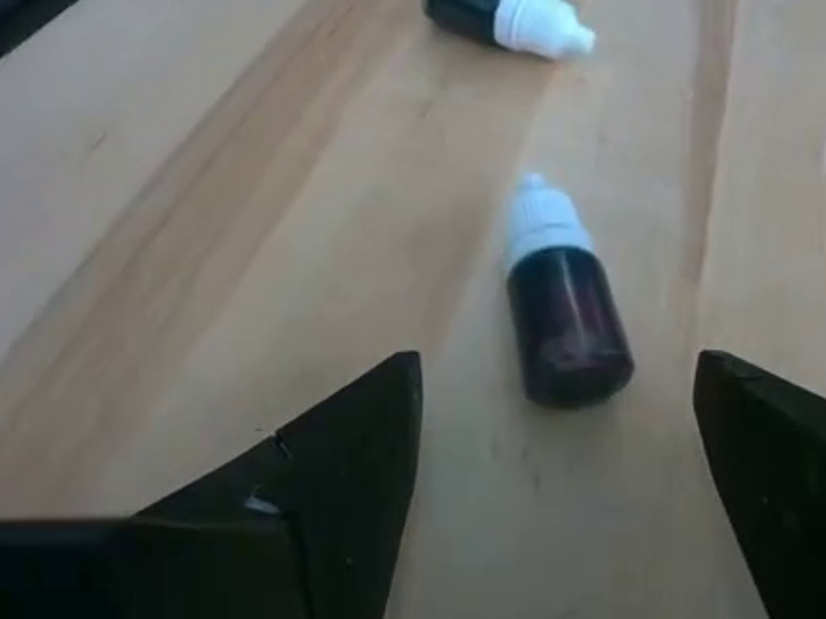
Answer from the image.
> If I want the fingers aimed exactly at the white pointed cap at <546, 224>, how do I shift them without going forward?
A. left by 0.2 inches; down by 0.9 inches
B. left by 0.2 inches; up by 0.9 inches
B
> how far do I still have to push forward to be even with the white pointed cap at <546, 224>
0.8 inches
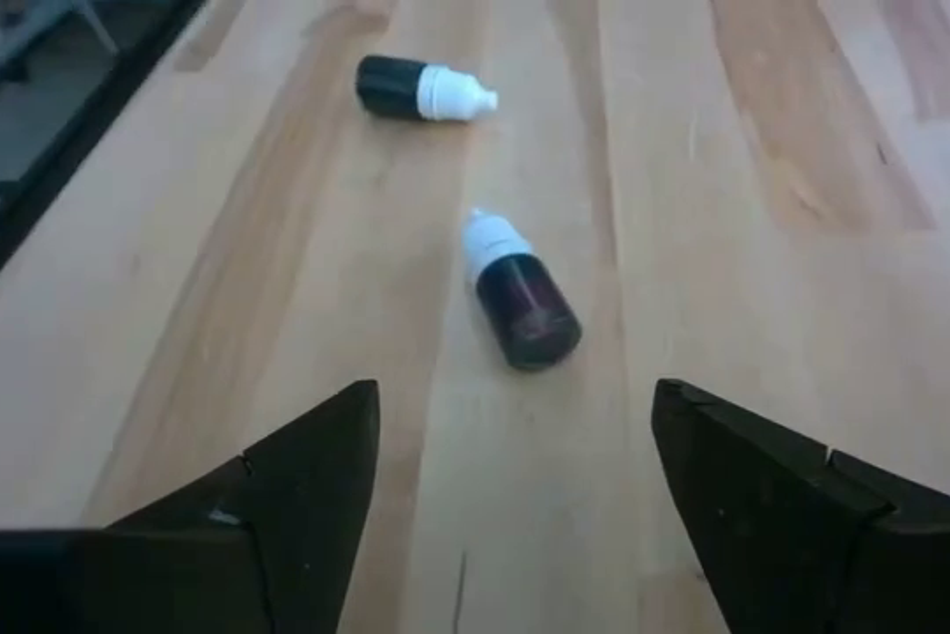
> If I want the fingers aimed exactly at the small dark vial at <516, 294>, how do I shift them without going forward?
Left by 0.0 inches; up by 0.5 inches
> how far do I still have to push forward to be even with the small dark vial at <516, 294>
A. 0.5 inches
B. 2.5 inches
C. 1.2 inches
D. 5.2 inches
C
